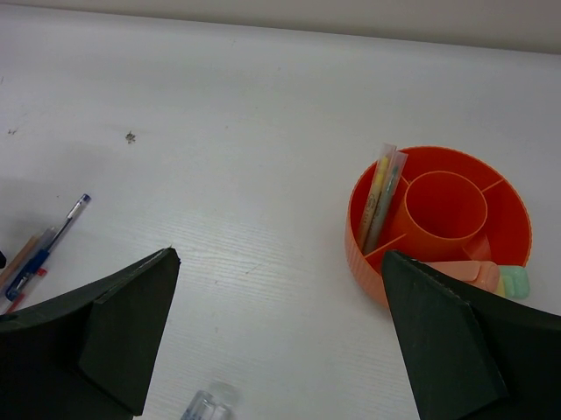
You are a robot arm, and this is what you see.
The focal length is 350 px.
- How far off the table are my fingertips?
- 8.7 inches.
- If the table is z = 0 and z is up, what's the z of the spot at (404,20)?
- 0.8 inches.
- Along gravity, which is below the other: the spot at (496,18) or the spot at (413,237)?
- The spot at (496,18).
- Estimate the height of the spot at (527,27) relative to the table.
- 1.0 inches.
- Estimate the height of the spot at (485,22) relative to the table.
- 1.1 inches.
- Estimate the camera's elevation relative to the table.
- 14.3 inches.
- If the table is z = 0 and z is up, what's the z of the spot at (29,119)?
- 0.0 inches.
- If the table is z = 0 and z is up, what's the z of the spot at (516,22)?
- 1.2 inches.
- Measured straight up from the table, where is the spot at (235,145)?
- 0.0 inches.
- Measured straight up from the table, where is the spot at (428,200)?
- 3.3 inches.
